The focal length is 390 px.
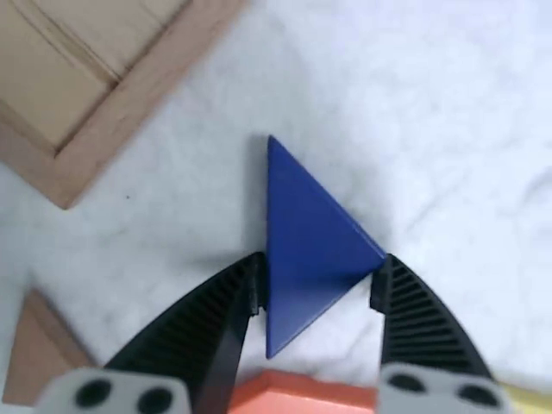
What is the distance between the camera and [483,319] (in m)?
0.13

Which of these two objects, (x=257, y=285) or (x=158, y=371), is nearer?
(x=158, y=371)

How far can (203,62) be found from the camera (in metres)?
0.10

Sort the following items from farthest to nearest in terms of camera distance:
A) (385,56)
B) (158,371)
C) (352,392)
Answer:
1. (352,392)
2. (385,56)
3. (158,371)

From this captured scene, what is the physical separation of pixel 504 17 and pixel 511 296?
0.08 metres

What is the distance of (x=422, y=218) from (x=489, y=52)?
49mm

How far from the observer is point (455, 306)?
125 mm

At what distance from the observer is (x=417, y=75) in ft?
0.35

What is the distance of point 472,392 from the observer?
0.07 meters

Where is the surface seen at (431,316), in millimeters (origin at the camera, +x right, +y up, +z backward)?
(35, -26, -94)

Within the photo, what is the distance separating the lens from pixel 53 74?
103 millimetres

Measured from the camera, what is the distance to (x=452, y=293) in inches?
4.89

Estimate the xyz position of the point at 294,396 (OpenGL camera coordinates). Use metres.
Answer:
(0.003, -0.059, -0.122)

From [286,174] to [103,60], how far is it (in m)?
0.06

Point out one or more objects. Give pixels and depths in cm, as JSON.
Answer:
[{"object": "blue triangle", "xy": [306, 251], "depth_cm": 11.2}]

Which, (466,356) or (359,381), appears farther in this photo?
(359,381)

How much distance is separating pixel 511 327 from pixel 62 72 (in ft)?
0.51

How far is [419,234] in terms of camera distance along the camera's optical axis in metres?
0.12
